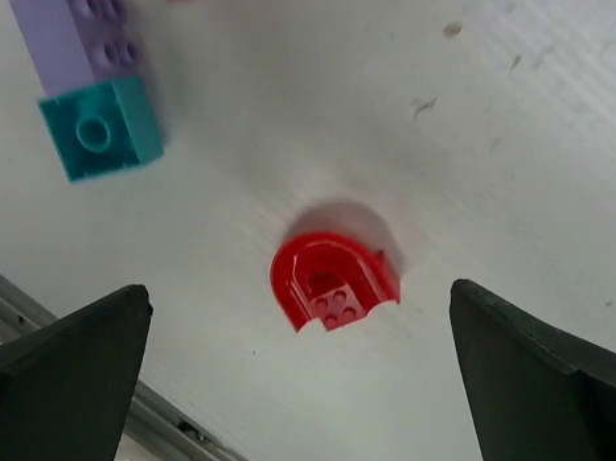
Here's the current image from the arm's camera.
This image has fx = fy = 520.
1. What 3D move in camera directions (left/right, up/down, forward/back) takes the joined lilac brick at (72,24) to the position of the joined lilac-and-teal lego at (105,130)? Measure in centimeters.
0.1 cm right, 2.9 cm down and 2.3 cm forward
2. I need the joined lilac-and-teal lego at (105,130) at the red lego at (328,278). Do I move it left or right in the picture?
right
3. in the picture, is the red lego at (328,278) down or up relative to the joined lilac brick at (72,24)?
down
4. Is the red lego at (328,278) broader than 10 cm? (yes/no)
no
